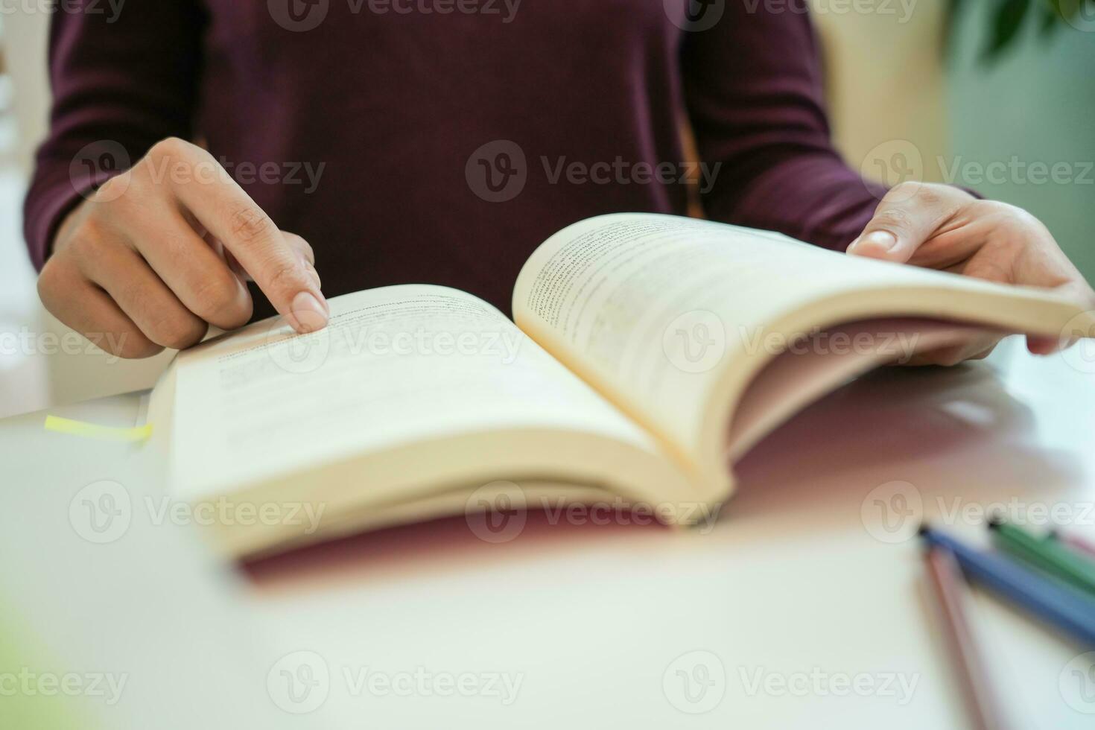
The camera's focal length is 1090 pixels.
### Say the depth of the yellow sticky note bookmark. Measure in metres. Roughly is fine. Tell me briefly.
0.29 meters.

